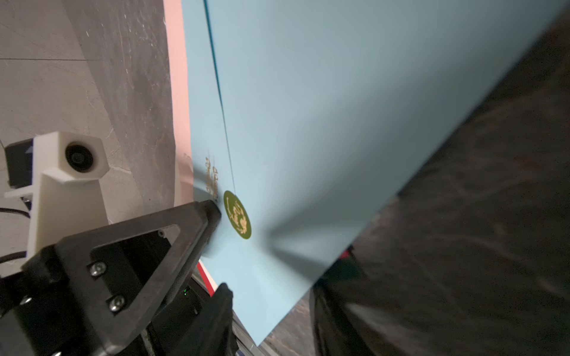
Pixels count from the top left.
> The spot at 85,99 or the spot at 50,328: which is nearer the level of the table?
The spot at 85,99
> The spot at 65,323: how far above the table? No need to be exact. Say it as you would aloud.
Nine centimetres
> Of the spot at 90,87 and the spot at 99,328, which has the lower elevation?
The spot at 90,87
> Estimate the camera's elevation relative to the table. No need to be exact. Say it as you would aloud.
Six centimetres
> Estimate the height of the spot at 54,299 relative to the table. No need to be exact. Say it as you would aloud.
Nine centimetres
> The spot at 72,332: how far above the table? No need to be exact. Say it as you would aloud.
Nine centimetres
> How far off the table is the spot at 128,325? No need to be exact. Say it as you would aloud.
Seven centimetres
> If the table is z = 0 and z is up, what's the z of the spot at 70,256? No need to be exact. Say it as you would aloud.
Eight centimetres
